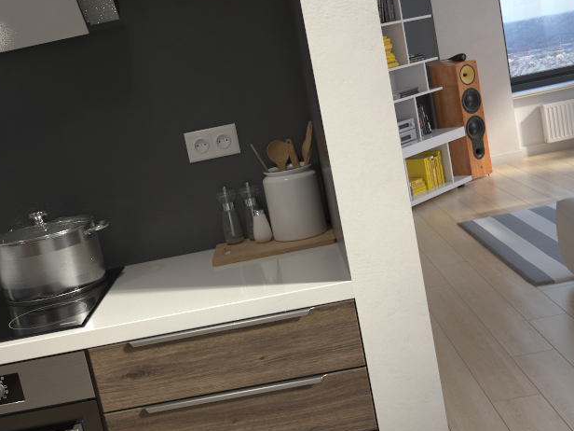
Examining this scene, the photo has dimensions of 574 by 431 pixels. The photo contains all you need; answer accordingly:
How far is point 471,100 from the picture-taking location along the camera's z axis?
714cm

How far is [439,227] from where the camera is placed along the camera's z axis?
5807mm

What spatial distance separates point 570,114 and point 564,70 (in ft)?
1.79

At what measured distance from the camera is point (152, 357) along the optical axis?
71.0 inches

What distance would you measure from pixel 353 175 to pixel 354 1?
353mm

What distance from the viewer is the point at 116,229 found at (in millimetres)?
2359

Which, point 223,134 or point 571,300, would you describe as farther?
point 571,300

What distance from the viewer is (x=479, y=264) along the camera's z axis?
4741 millimetres

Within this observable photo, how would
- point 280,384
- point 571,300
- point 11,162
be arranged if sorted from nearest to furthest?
1. point 280,384
2. point 11,162
3. point 571,300

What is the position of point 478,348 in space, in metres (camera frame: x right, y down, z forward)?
(0.80, 0.56, 3.53)

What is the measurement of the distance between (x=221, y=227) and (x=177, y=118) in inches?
13.1

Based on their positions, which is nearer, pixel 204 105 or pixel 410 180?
pixel 204 105

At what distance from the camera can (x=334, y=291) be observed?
70.3 inches

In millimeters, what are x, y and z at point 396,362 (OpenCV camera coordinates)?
(238, 321, 1819)

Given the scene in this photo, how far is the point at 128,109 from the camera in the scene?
2.30 m

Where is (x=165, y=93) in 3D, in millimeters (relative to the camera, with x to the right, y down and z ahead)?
(-340, -339, 2294)

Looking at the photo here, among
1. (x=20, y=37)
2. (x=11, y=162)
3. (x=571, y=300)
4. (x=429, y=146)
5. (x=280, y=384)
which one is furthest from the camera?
(x=429, y=146)

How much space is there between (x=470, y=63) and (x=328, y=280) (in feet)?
18.5

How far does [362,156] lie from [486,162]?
5.76 metres

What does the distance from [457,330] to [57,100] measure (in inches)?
87.4

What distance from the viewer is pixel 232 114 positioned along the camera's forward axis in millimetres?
2308

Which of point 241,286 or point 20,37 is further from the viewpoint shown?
point 20,37

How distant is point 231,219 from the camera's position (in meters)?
2.30
